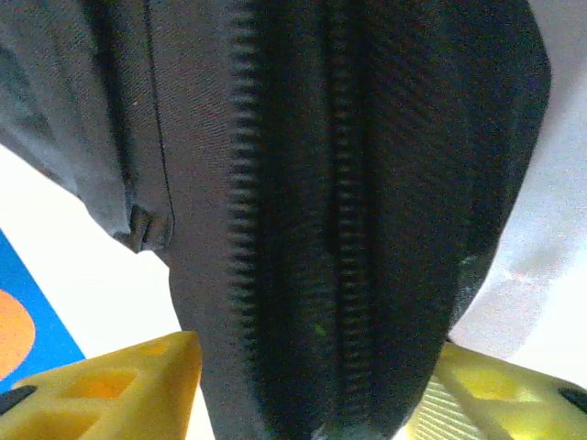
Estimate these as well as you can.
Q1. Determine whether the spot at pixel (383, 357) is positioned at a distance of less than 4.8 cm from the camera. Answer in JSON.
A1. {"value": false}

Q2. How far from the camera would you say the spot at pixel (573, 117) is in cm? Answer in JSON.
A2. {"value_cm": 8.4}

Q3. How far is the spot at pixel (573, 117) to the spot at pixel (325, 356) in cm? Answer in JSON.
A3. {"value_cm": 8.0}

Q4. Where along the depth axis is the spot at pixel (371, 214), counting from the camera in cm? Answer in JSON.
A4. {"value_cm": 6.8}

Q5. From this vantage point, how far off is the spot at pixel (249, 357) in cm? Answer in JSON.
A5. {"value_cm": 7.3}

Q6. In the actual world, the spot at pixel (371, 214) is how far from the spot at pixel (383, 357) in cm? Answer in JSON.
A6. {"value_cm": 2.9}

Q7. What distance separates the spot at pixel (512, 196) from the camera in cm? Answer in JSON.
A7. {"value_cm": 9.4}

